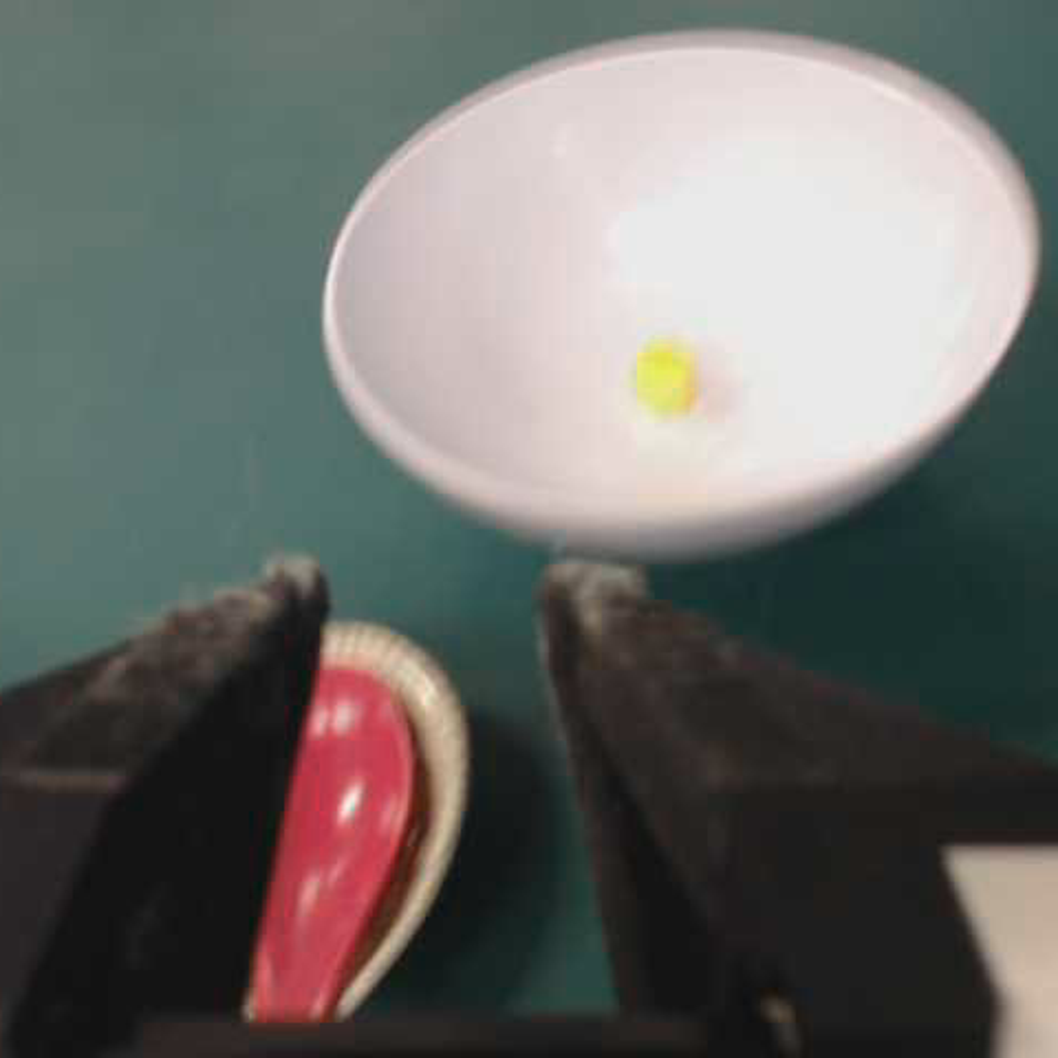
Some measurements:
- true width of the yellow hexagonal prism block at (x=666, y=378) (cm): 1.6
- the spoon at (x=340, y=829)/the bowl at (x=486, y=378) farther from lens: bowl
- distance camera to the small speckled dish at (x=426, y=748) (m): 0.301
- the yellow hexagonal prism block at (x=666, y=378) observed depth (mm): 350
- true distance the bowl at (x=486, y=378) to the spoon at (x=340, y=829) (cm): 12.4
